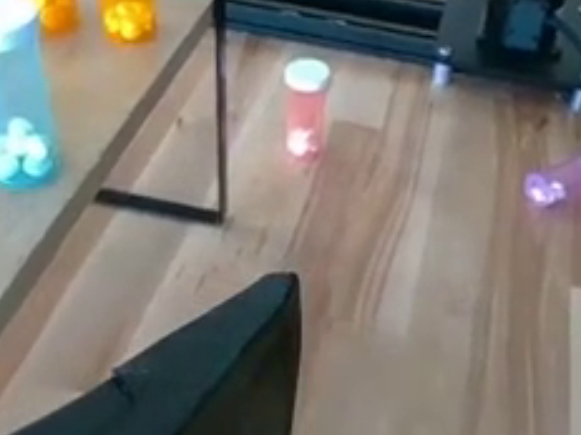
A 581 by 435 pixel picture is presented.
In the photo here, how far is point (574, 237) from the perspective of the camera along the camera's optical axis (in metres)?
0.483

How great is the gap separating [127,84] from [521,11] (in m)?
0.344

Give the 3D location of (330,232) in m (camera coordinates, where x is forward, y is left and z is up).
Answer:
(0.485, -0.025, -0.009)

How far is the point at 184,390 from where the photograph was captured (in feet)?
0.243

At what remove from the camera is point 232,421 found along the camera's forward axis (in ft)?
0.258

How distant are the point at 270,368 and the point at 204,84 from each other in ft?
1.703

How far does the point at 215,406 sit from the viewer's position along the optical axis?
0.074 metres

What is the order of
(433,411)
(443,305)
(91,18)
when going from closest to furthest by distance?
(91,18) < (433,411) < (443,305)

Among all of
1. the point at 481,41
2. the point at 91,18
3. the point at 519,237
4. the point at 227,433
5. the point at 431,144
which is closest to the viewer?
the point at 227,433

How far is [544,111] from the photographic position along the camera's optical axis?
1.894ft

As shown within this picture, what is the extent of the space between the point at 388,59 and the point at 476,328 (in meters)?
0.264

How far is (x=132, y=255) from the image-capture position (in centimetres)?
47.1

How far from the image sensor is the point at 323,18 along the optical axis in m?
0.633

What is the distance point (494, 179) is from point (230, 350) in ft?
1.519

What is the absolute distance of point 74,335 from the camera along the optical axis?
1.413 ft

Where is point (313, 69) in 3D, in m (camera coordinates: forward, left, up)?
(0.505, -0.015, 0.092)

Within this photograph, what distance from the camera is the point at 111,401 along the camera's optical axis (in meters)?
0.072

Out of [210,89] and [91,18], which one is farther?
[210,89]

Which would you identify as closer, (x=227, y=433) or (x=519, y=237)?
(x=227, y=433)

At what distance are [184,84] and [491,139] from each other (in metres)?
0.220

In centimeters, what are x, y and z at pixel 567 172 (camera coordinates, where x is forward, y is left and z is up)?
(51.0, -18.0, 2.9)

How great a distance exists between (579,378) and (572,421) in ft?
0.090

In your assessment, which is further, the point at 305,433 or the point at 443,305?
the point at 443,305
